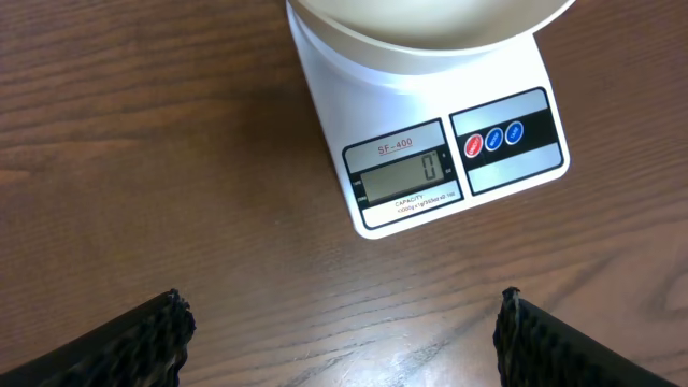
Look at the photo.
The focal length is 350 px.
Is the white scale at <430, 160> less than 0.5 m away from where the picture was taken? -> yes
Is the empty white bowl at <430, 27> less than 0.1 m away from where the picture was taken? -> no
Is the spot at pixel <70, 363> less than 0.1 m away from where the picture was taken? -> yes
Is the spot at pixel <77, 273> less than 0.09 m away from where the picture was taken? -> no
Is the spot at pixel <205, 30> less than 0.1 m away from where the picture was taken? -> no
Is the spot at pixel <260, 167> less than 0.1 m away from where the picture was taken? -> no
